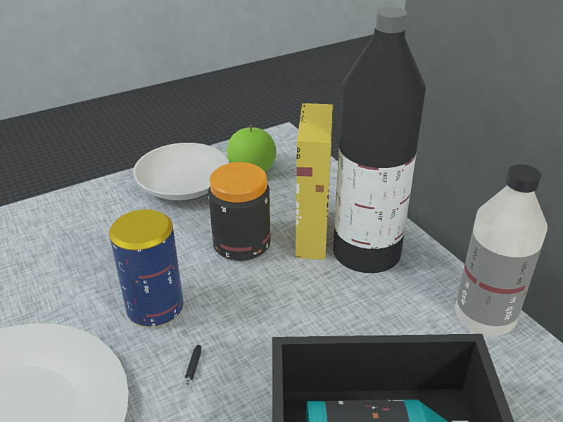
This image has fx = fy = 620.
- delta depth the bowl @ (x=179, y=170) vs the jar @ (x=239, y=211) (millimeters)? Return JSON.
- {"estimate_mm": 215}
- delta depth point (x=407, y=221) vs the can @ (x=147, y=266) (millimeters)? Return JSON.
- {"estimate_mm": 209}
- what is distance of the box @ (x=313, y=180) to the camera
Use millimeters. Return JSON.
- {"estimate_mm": 714}
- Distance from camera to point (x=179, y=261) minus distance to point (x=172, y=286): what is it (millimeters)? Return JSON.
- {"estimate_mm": 109}
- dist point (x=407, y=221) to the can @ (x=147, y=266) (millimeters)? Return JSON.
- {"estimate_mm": 378}
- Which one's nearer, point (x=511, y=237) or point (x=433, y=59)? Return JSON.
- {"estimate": "point (x=511, y=237)"}
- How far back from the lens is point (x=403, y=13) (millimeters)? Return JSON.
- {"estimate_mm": 609}
